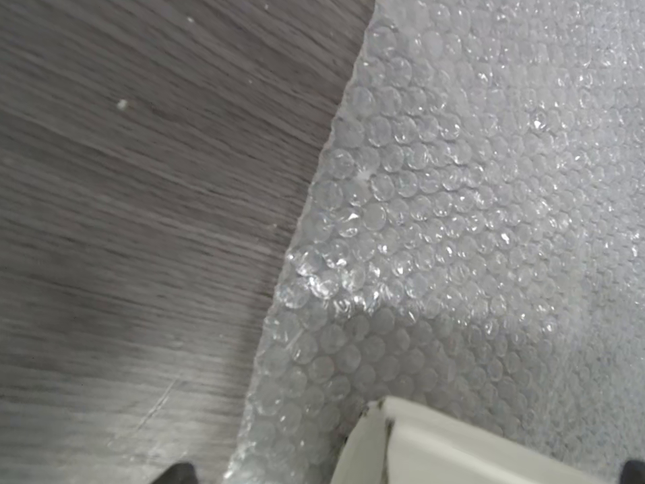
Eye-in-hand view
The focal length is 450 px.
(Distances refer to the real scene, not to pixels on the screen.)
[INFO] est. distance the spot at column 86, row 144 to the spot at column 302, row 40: 6.5 cm
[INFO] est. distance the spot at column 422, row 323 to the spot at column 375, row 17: 10.3 cm
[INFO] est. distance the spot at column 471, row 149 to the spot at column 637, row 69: 12.9 cm
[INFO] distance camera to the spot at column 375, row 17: 14.8 cm
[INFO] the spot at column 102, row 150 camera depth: 12.2 cm
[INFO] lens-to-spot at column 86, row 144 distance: 12.0 cm
